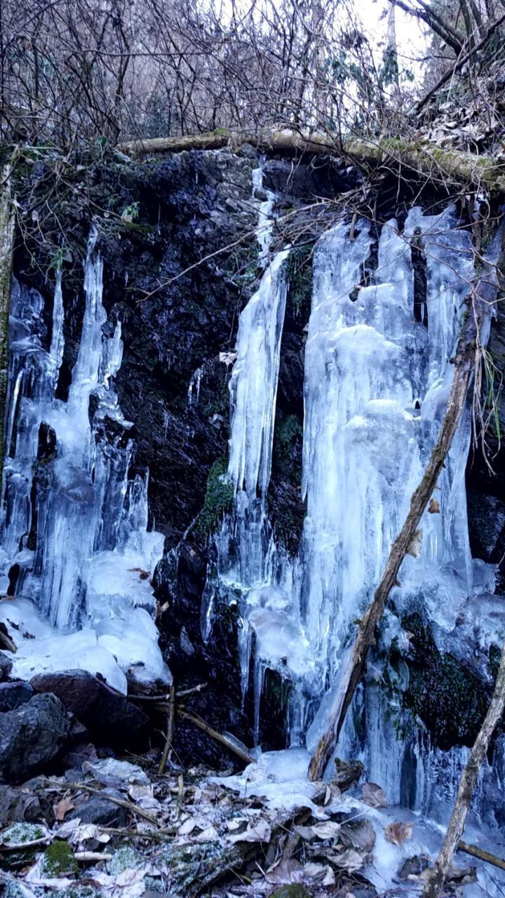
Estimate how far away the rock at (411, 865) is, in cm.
240.2
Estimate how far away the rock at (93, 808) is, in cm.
229.7
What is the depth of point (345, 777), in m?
3.062
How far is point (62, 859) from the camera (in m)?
1.986
